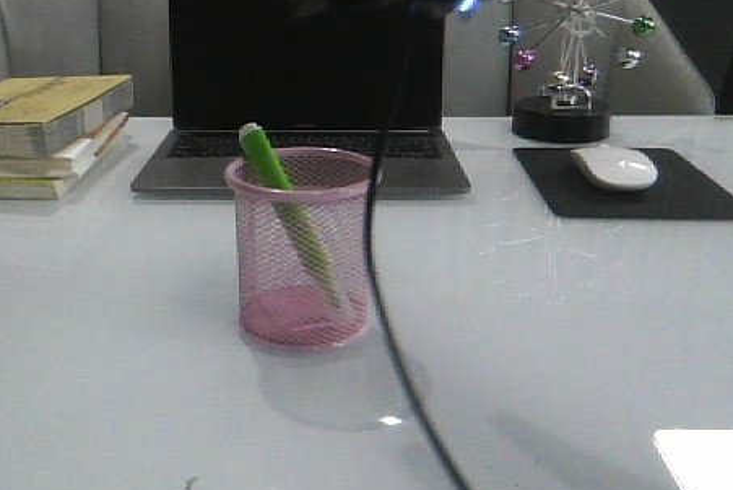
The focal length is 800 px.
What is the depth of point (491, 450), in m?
0.383
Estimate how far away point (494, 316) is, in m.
0.508
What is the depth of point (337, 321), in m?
0.458
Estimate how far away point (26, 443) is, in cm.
39.2
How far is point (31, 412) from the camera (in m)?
0.415
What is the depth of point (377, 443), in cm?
38.9
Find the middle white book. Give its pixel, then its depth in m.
(70, 160), 0.713 m
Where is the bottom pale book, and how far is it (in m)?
(51, 189), 0.705 m
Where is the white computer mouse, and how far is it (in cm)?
(624, 168), 70.5 cm
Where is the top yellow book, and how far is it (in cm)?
(13, 122), 69.8 cm
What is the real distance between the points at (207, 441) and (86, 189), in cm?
41.9
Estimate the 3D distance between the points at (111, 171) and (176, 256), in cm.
23.9
